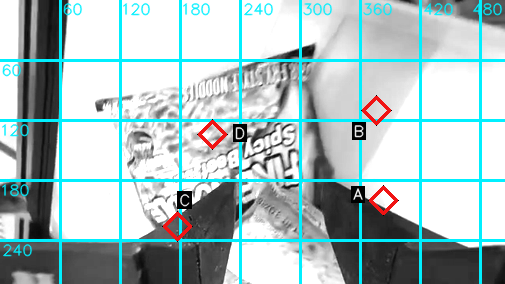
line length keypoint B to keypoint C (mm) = 117
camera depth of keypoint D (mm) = 143
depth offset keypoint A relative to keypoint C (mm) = 78
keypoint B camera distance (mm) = 136
